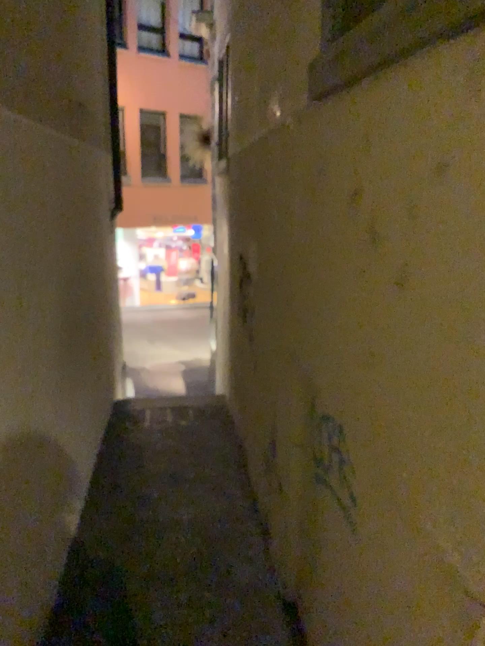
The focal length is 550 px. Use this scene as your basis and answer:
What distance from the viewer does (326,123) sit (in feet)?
6.42

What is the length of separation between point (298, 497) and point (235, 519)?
4.09ft

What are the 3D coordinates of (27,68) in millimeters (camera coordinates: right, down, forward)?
(-1126, -1306, 2871)

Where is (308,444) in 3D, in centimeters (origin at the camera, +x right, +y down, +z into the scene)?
(31, 59, 251)

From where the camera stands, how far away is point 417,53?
4.10 ft

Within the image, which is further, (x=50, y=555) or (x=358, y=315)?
(x=50, y=555)

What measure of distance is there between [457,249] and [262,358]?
238 cm

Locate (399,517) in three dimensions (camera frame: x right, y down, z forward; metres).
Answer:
(0.44, 0.56, 1.52)

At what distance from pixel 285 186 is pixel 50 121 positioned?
1.61 metres

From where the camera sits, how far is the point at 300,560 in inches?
109

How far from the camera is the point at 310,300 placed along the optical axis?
7.44 ft

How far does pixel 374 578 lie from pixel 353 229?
1.14m

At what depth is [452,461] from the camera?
1150 millimetres

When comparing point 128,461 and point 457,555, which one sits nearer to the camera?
point 457,555

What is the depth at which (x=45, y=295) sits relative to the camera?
3064mm

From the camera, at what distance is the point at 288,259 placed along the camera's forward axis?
2.64 metres

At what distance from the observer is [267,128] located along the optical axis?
3.07 meters

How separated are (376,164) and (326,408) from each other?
100 centimetres

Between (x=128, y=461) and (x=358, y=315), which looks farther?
(x=128, y=461)

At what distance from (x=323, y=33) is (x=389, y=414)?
1.35m

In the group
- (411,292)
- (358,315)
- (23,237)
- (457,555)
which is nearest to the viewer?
(457,555)

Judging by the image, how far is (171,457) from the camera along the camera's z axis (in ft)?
16.0

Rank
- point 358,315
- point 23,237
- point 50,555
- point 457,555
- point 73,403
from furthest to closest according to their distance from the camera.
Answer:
1. point 73,403
2. point 50,555
3. point 23,237
4. point 358,315
5. point 457,555
